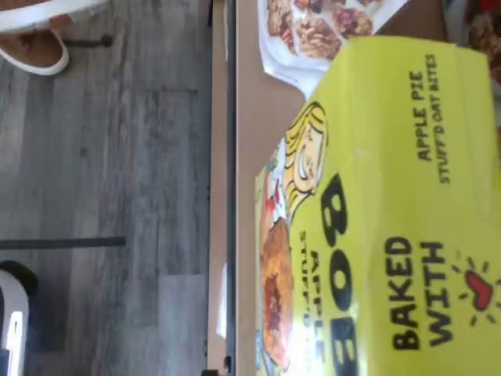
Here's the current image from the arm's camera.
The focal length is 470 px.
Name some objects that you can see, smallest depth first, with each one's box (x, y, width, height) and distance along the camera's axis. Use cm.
1. yellow snack box: [255, 37, 246, 339], 12.8 cm
2. brown shoe: [0, 30, 69, 45], 101.5 cm

